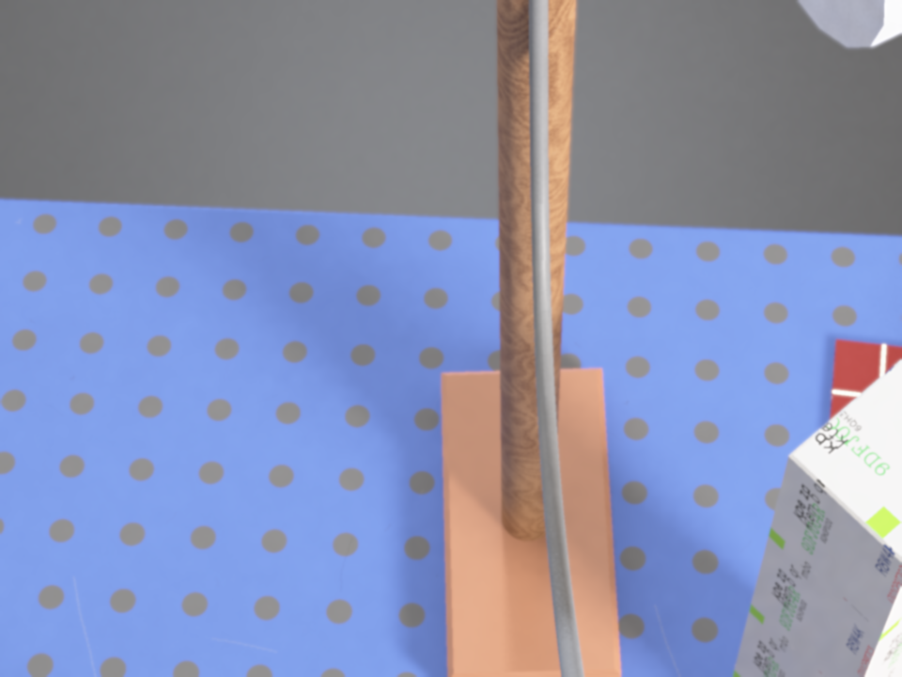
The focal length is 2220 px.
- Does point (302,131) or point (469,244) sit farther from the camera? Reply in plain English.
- In this photo, of point (302,131) and point (469,244), the more distant one is point (302,131).
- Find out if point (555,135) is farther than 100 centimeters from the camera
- nope
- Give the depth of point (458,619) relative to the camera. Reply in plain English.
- From where the picture was taken, point (458,619) is about 72.5 centimeters away.
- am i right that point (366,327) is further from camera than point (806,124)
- nope
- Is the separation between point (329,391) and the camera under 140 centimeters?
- yep
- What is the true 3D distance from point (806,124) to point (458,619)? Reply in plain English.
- distance from point (806,124) to point (458,619) is roughly 128.7 centimeters
